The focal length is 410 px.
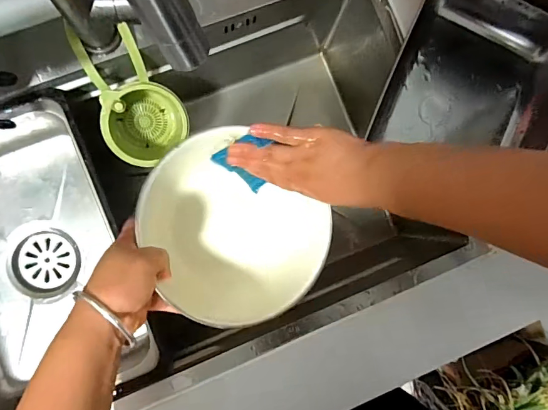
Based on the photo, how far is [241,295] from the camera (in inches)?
18.46

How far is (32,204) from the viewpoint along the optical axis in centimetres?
54.7

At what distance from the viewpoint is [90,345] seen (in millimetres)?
318

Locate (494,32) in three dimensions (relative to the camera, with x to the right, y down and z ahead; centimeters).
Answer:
(27.5, -21.6, 51.2)

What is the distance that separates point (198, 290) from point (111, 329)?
0.123m

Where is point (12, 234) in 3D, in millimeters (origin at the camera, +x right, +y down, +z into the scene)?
(-341, 38, 542)

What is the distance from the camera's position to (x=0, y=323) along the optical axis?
1.749 feet

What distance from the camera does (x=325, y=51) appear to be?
26.87 inches

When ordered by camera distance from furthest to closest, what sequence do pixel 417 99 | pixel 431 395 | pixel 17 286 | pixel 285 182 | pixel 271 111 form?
pixel 431 395, pixel 271 111, pixel 17 286, pixel 417 99, pixel 285 182

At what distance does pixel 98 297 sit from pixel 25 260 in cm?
28.4

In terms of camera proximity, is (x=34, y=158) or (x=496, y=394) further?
(x=496, y=394)

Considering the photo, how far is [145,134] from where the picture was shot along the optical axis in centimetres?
57.8

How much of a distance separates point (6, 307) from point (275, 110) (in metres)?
0.483

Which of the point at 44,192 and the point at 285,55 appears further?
the point at 285,55

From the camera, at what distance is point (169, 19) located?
0.593 feet

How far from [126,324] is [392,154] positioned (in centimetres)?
26.7

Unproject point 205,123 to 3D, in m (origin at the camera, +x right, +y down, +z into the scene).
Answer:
(-0.113, -0.134, 0.678)

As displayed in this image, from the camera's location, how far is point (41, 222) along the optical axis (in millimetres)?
547

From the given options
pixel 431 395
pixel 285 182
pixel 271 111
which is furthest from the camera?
pixel 431 395

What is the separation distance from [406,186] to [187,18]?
0.233m

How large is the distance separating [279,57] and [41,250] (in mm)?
505

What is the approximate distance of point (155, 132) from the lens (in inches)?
22.87
